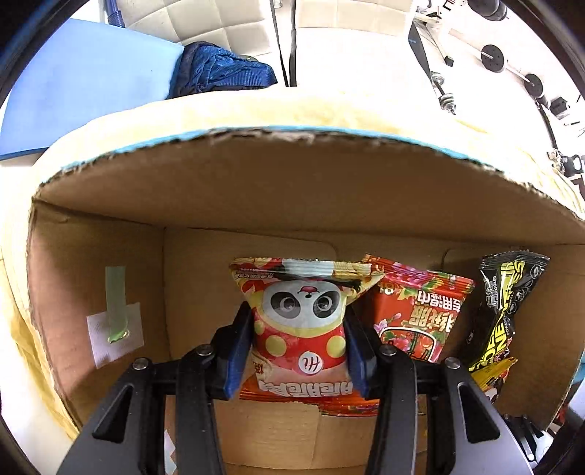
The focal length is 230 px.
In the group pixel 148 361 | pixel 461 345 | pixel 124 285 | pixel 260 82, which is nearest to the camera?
pixel 148 361

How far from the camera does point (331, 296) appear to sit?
8.9 cm

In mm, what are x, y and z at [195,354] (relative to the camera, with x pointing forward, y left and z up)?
(69, 35, -38)

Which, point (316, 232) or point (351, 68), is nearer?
point (316, 232)

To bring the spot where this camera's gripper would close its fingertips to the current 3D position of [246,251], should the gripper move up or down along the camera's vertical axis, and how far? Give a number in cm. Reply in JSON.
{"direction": "up", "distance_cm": 3.3}

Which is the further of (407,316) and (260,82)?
(260,82)

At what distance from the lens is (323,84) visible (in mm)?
444

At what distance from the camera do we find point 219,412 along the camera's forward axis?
139 mm

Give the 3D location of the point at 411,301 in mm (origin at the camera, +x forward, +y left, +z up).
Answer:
(106, -63, -28)

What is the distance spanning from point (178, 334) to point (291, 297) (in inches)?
4.10

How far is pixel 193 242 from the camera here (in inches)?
5.38

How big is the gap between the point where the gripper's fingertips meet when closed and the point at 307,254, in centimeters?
3.2

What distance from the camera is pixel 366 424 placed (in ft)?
0.450

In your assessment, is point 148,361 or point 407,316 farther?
point 407,316

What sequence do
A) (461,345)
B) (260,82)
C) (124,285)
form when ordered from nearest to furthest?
(124,285) → (461,345) → (260,82)

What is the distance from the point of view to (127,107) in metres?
0.289

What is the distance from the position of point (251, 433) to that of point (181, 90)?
61.5 centimetres

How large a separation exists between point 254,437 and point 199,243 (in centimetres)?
16.7

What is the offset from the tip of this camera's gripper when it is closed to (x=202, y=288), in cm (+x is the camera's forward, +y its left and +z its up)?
(0.7, 6.0, 0.8)

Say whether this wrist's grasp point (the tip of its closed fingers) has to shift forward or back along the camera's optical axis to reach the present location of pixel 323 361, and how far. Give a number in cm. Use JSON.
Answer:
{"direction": "back", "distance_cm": 4.7}

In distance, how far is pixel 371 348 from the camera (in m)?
0.074

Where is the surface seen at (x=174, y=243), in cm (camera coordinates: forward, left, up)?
(13.7, 8.1, 0.3)

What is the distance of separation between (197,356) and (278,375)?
1.46 inches

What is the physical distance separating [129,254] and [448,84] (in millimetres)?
1581

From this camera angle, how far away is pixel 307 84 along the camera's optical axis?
0.444m

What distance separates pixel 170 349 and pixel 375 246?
0.540ft

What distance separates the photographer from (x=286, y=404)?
138 millimetres
